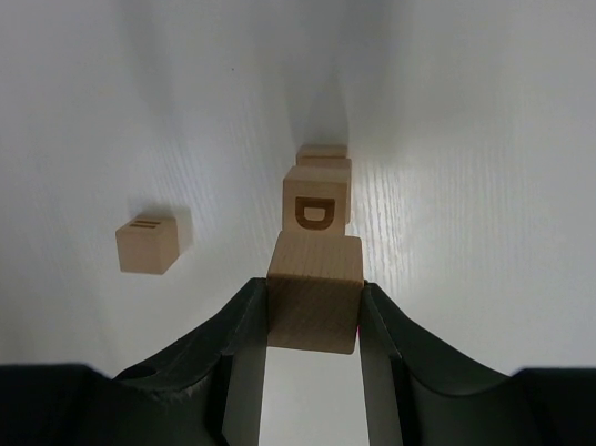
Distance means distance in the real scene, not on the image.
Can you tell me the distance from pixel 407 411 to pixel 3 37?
328mm

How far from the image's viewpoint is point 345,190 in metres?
0.20

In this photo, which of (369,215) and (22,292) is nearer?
(369,215)

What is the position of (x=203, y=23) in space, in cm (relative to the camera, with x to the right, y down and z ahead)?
(-5.6, -11.9, 26.4)

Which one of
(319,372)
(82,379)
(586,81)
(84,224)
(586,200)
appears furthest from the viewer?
(319,372)

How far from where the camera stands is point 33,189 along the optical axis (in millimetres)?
316

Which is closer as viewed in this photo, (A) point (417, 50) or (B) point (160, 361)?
(B) point (160, 361)

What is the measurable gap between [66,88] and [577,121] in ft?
1.05

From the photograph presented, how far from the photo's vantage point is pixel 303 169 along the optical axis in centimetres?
22.0

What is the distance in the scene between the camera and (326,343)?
14.2 centimetres

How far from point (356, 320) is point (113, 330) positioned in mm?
277

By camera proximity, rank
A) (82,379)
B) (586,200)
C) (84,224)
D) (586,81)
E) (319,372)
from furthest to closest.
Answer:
(319,372)
(84,224)
(586,200)
(586,81)
(82,379)

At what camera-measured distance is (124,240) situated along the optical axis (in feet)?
0.95

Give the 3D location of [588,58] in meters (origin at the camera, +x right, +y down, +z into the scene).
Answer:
(0.168, -0.095, 0.243)

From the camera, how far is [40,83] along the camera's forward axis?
0.948ft

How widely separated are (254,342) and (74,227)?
259 millimetres

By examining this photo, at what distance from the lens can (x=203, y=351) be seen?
86 millimetres

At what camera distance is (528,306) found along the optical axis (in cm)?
30.2

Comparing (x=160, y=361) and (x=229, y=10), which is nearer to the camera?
(x=160, y=361)

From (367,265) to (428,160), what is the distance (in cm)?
8.4

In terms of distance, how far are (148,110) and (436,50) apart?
7.21 inches

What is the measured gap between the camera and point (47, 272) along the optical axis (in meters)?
0.34

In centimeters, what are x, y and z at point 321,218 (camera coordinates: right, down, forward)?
(1.1, -0.2, 20.4)
